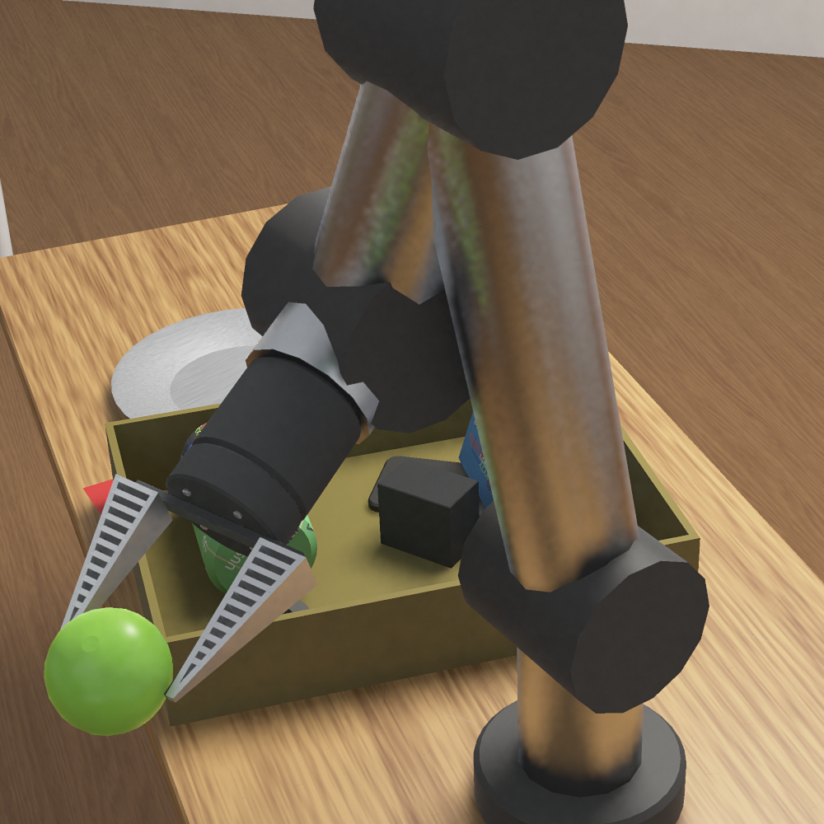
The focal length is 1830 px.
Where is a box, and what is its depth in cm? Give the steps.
Pixel: (427, 511)
Opposite edges: (410, 553), (439, 468)
Span in pixels = √((439 − 410)² + (553 − 468)²) = 90 px
True span ≈ 7.1 cm
Depth = focal length × true span ÷ span in pixels = 1830 × 7.1 ÷ 90 = 144.4 cm
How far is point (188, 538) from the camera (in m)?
1.490
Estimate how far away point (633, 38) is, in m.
4.100
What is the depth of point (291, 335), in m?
1.012
